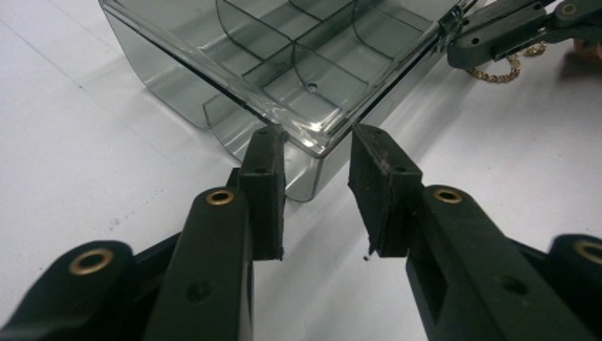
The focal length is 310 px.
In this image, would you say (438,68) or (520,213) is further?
(438,68)

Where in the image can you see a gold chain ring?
[503,68]

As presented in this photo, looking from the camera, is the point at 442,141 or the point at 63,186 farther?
the point at 442,141

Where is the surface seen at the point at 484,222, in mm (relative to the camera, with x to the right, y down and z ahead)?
(39, 11, 66)

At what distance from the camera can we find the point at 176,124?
0.16 meters

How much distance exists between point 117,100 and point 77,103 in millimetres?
19

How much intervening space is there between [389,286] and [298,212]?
0.158ft

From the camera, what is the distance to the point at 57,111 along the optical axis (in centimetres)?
15.5

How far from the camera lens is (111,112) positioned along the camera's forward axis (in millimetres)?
158

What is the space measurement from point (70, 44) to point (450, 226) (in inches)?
8.79

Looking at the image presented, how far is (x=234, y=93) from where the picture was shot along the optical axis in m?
0.11

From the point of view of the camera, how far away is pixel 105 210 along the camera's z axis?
130 millimetres

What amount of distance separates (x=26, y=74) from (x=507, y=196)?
261mm

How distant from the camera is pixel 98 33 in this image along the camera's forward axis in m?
0.19

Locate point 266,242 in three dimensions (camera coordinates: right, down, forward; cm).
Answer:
(-1.0, 1.9, 8.3)

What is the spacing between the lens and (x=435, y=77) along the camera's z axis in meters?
0.20

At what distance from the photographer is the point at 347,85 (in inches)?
7.12

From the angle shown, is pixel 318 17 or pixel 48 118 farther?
pixel 318 17
